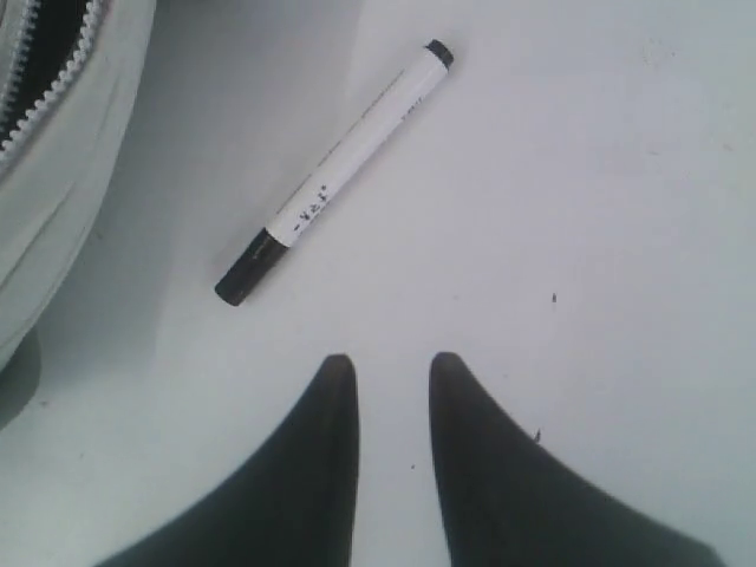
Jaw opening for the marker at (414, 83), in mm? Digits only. 14
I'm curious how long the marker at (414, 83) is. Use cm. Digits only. 13.8
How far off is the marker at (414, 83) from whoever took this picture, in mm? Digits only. 239
